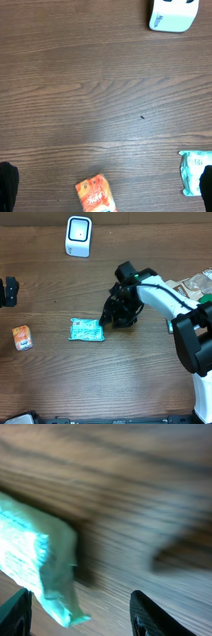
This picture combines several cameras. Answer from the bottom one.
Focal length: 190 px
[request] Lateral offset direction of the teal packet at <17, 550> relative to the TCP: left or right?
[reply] left
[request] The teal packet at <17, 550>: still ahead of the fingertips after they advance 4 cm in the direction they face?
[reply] no
